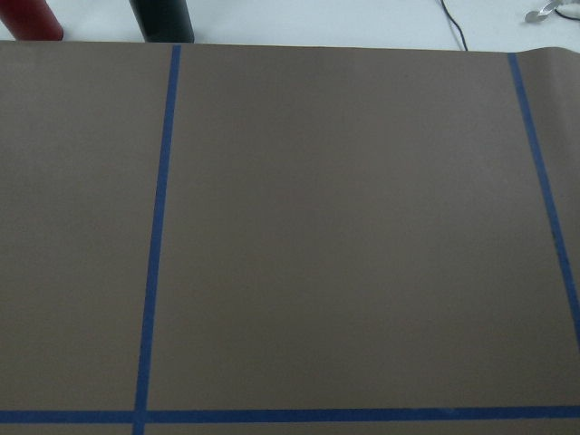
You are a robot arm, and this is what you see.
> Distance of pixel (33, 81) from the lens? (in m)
0.478m.
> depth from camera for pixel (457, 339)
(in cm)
39.9cm.
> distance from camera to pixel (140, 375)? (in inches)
14.6in.
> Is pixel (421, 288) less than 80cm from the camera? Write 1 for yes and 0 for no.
1
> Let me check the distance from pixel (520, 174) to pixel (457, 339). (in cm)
20.3cm.
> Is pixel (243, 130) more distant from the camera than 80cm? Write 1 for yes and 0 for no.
0
